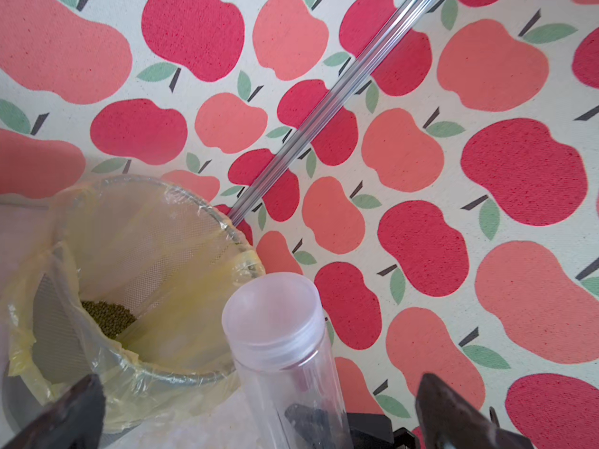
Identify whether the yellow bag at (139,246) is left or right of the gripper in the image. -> Easy: left.
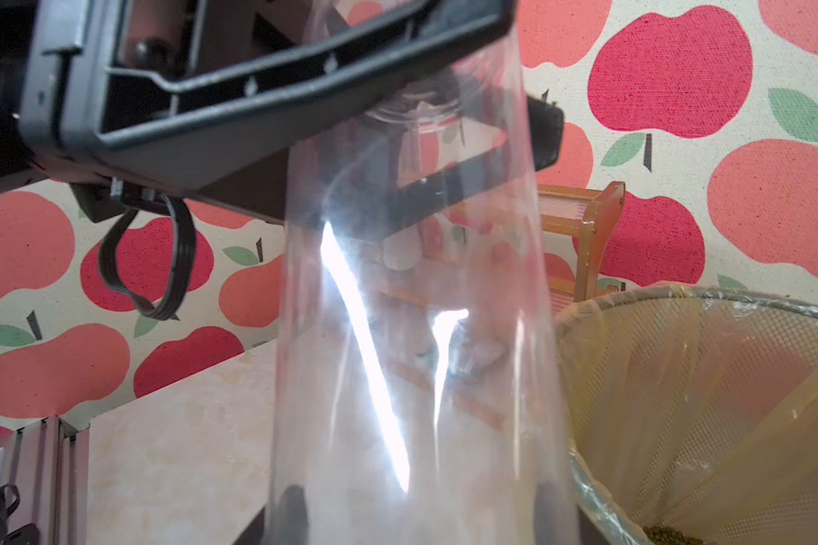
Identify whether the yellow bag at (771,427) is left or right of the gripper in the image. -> Easy: right.
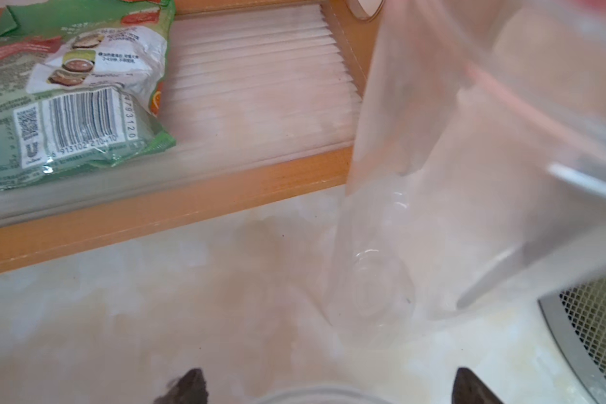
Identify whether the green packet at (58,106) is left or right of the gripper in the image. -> Easy: left.
